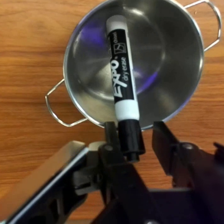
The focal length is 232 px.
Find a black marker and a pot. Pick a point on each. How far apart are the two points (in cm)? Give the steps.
Black marker: pixel (123, 69), depth ≈ 16.1 cm
Pot: pixel (181, 60), depth ≈ 17.1 cm
Offset in the image plane ≈ 4.5 cm
Depth offset = 17.1 - 16.1 = 1.0 cm
Distance = √(offset in the image plane² + depth offset²) = √(4.5² + 1.0²) = 4.6 cm
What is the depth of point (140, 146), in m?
0.145
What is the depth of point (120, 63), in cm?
16.3
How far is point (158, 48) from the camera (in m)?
0.198
